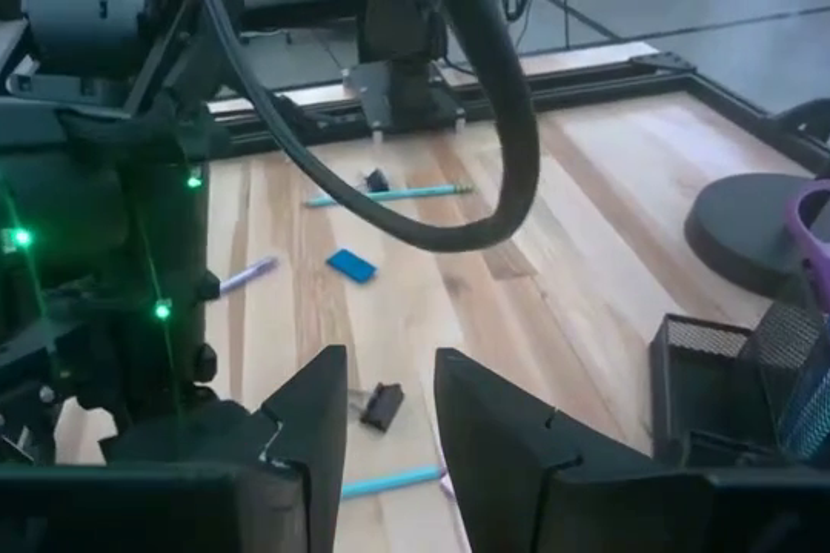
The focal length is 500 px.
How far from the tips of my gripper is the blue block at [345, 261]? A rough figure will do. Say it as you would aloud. Thirty-six centimetres.
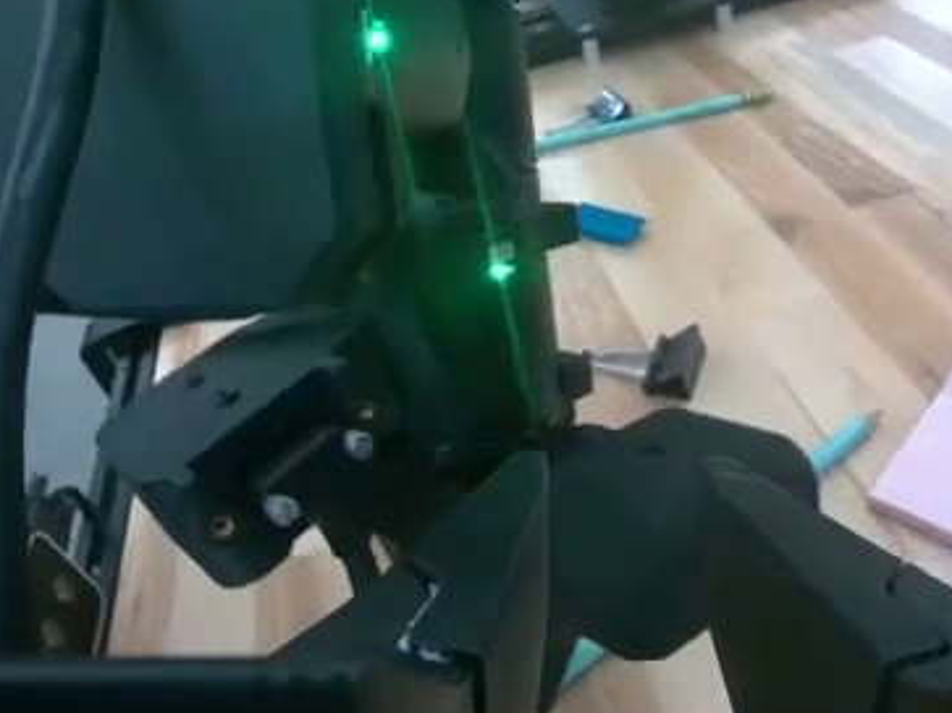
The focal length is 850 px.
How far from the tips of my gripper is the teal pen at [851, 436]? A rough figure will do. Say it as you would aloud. Twenty-three centimetres.
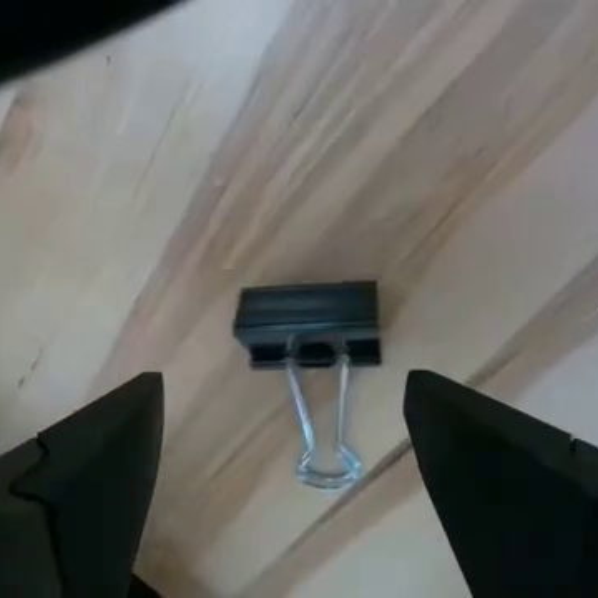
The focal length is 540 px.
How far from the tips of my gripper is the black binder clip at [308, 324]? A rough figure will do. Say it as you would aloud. Two centimetres.
